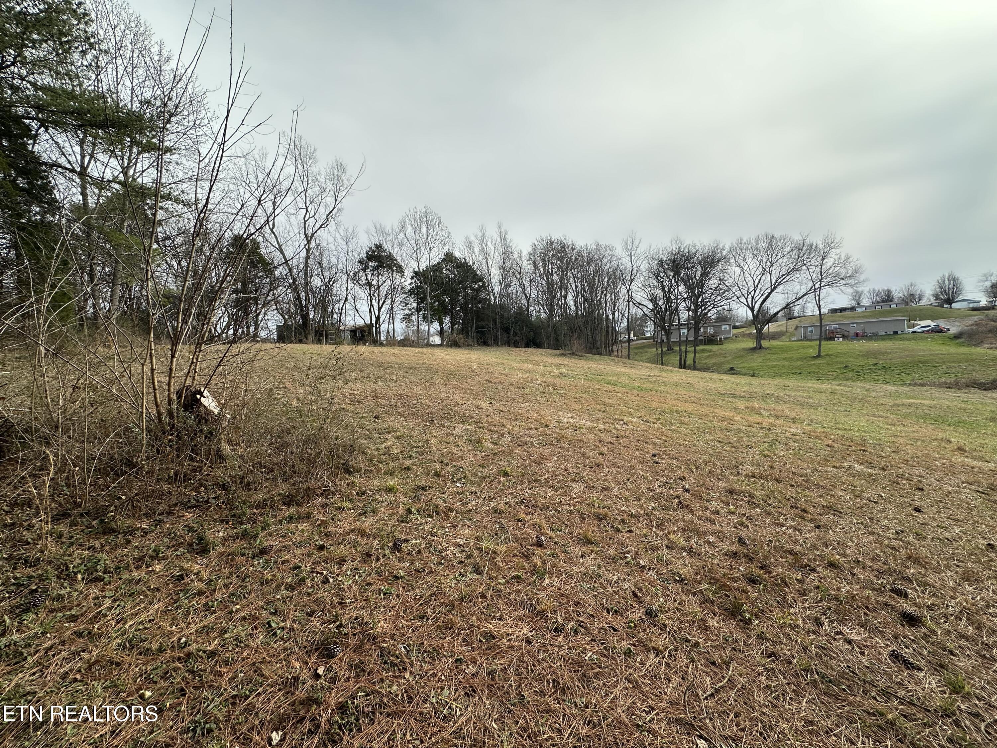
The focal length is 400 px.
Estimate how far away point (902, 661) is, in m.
2.045
